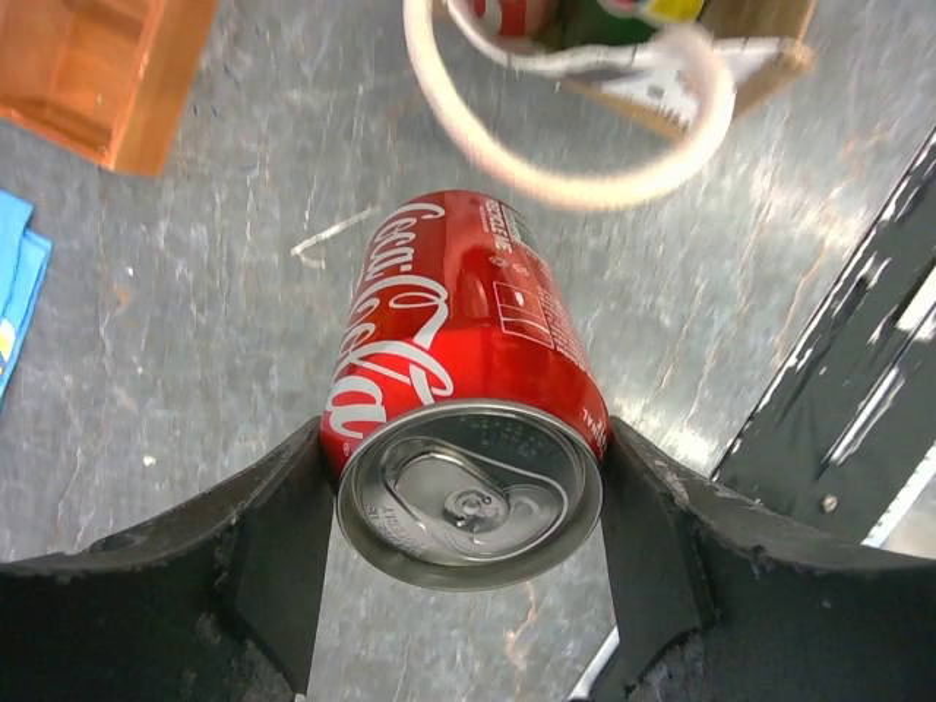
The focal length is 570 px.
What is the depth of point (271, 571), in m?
0.092
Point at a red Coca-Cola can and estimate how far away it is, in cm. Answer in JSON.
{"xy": [465, 416], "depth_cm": 10.5}
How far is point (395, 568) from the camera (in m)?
0.125
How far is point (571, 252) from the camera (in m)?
0.378
